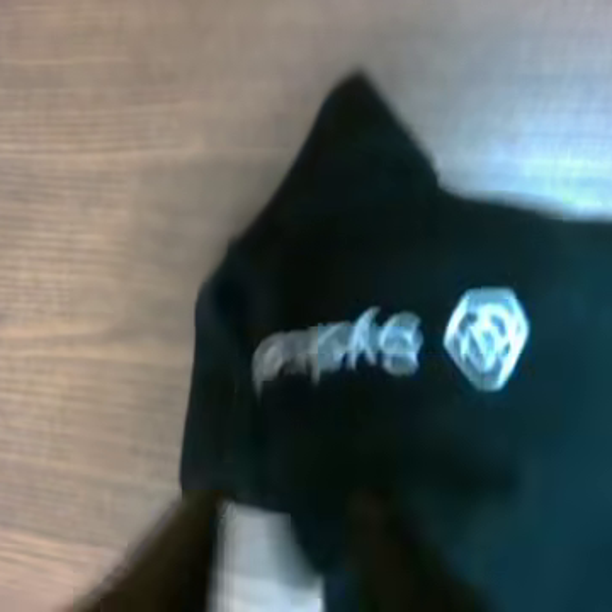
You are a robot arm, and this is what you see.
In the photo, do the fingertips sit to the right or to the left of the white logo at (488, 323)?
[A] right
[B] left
B
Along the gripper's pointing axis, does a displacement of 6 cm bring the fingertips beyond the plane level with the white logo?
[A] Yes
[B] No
B
